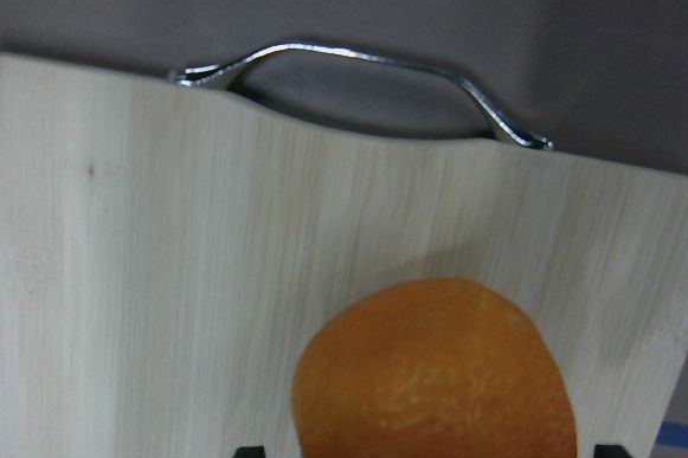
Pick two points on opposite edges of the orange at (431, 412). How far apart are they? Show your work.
Actual size ≈ 6.9 cm
Endpoints: (293, 412), (573, 412)
Size in the image = 573 - 293 = 280 px
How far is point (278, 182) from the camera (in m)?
0.17
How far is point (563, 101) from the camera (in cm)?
16.9
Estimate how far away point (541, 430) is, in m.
0.12
